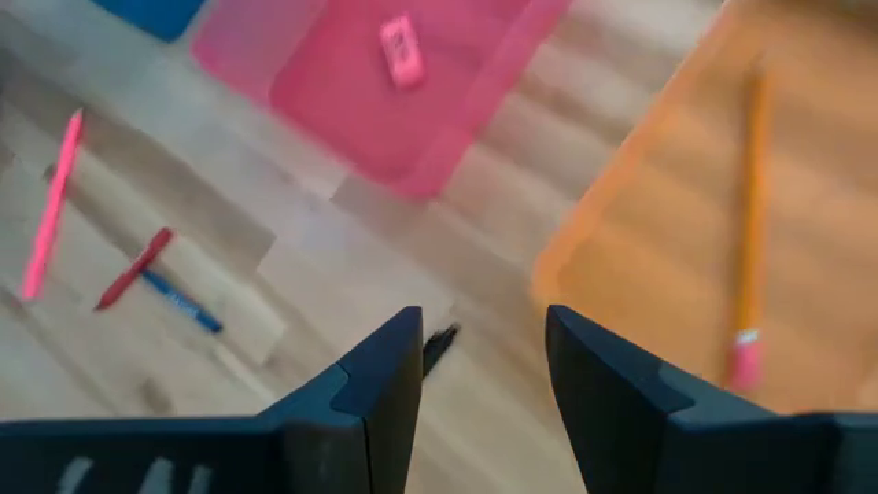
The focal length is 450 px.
To move the orange bin at (x=638, y=260) closer to the middle of the picture, which way would it have to go, left or right?
=> Left
Gust hitting the orange bin at (x=638, y=260) on its outward-facing side: would it move right or left in the photo?
=> Left
